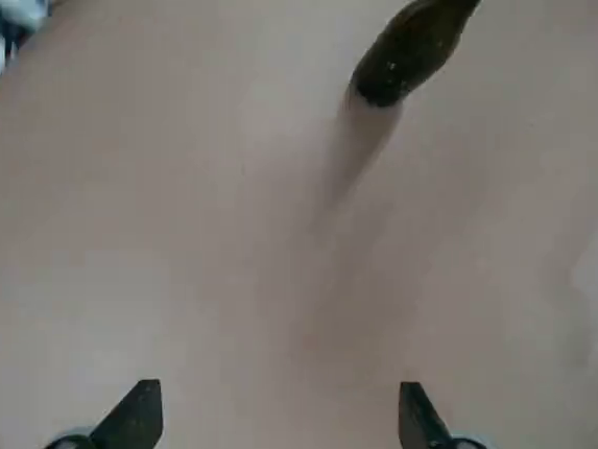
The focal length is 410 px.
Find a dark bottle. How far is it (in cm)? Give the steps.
Pixel: (420, 39)
Edge pixels: (388, 24), (442, 65)
Size in the image = √((442 − 388)² + (65 − 24)²) = 68 px
True size ≈ 8.5 cm
Depth = focal length × true size ÷ size in the image = 410 × 8.5 ÷ 68 = 51.2 cm
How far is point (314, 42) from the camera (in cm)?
58.5
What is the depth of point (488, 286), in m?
0.656
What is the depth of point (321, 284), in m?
0.598
